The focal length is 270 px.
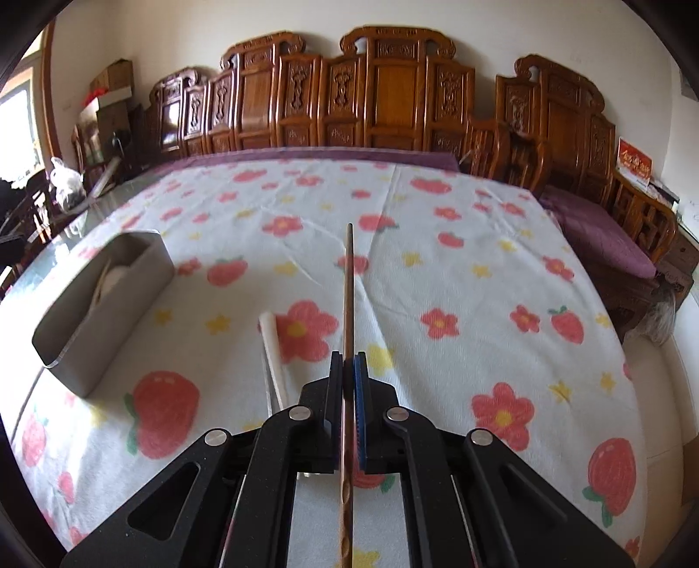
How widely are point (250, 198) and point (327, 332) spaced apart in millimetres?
331

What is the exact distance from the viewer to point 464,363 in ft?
0.65

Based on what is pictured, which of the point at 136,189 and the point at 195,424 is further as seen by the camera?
the point at 136,189

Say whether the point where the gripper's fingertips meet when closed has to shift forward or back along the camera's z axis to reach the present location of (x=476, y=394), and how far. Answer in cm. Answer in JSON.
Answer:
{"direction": "forward", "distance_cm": 4.7}

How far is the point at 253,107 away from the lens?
1.10 meters

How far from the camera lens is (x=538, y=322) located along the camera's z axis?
0.22 meters

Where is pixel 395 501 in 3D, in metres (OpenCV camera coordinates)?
(0.029, 0.126, 0.126)

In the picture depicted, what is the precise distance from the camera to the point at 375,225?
1.143 feet

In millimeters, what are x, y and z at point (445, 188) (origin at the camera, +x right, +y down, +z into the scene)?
(184, -202, 458)

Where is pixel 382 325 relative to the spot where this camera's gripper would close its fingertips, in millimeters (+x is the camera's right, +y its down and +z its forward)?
(29, -10, 100)

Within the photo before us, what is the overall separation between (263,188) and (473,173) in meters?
0.73

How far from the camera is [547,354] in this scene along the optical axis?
0.20 m

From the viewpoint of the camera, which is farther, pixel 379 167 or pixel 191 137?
pixel 191 137

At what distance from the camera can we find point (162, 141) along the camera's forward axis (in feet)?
4.28

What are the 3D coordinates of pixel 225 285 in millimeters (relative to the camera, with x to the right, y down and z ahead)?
(-131, -10, 269)

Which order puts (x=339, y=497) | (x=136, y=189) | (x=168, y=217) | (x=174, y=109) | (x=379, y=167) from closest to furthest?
(x=339, y=497), (x=168, y=217), (x=379, y=167), (x=136, y=189), (x=174, y=109)

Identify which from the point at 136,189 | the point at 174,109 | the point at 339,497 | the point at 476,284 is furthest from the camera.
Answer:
the point at 174,109

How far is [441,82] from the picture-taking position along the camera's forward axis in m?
0.85

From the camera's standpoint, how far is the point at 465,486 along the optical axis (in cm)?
5.7

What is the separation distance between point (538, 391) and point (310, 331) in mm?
202

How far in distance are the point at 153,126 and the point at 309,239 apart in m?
1.97

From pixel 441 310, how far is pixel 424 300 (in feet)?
0.06

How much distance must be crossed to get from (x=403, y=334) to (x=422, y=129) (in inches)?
44.18

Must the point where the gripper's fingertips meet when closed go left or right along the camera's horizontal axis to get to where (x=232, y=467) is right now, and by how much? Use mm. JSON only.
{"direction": "left", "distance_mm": 34}

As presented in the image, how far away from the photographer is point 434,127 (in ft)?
3.20

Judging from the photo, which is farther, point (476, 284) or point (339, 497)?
point (476, 284)

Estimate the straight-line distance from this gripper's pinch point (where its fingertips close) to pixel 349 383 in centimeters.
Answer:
1.9
